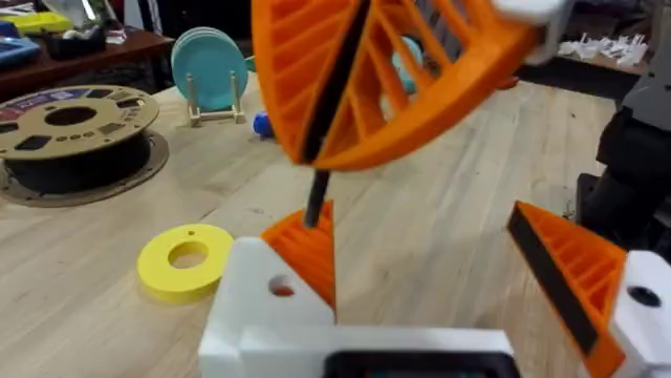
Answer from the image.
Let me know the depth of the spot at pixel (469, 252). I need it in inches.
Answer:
16.1 in
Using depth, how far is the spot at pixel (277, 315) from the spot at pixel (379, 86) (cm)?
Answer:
7.6 cm
